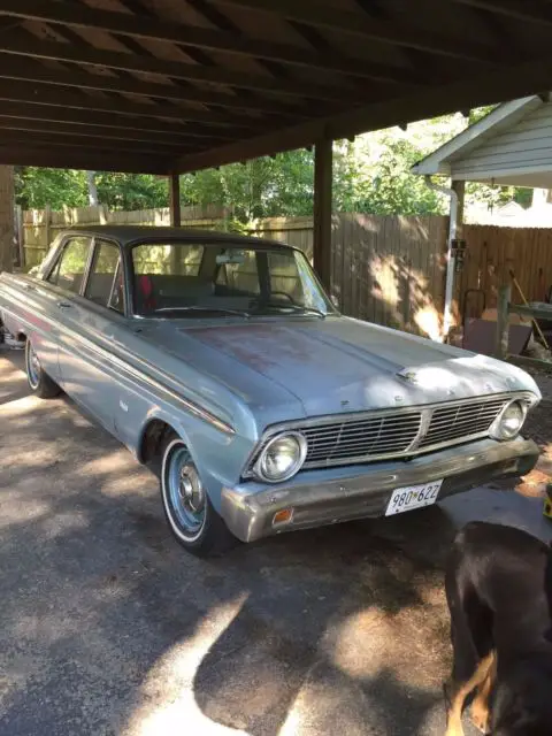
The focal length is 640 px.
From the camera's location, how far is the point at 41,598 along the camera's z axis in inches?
127

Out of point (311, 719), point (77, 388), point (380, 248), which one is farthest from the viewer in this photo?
point (380, 248)

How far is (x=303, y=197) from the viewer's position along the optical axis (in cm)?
1867

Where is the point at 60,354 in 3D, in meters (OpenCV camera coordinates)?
(-1.84, -0.11, 5.45)

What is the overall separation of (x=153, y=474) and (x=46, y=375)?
224cm

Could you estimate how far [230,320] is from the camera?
459 centimetres

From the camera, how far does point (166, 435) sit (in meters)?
3.90

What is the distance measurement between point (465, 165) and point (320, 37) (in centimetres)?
615

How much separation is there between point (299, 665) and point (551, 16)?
4.29 metres

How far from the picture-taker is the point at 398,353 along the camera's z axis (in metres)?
3.99

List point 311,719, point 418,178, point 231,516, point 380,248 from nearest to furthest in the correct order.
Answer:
point 311,719
point 231,516
point 380,248
point 418,178

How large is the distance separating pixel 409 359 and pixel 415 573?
1.24m

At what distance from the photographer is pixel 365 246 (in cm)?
1120

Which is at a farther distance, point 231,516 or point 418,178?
point 418,178

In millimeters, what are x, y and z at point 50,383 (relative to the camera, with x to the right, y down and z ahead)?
(-2310, 159, 6531)

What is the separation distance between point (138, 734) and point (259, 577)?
3.99 ft

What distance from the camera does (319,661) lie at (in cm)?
284

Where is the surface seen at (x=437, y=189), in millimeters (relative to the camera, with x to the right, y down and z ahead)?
(2800, -3099, 11070)

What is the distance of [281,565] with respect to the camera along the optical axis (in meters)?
3.65

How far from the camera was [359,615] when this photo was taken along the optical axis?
10.5ft

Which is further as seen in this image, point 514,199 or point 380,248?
point 514,199

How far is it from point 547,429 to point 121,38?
566 cm

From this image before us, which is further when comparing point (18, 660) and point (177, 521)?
point (177, 521)
